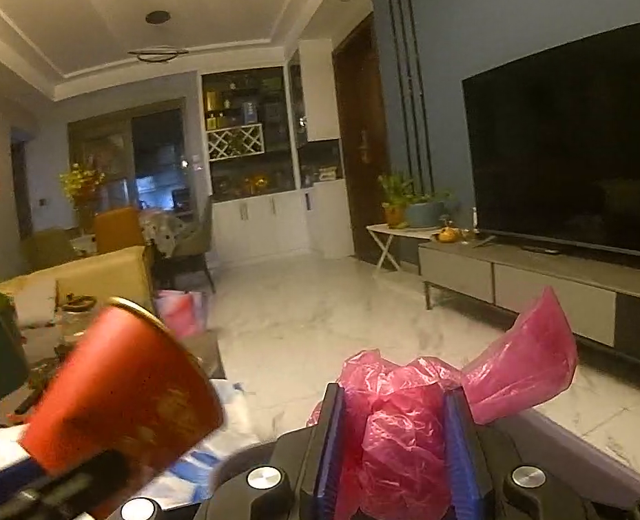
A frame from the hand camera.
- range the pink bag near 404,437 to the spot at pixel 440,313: 7 feet.
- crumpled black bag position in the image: Not in this picture.
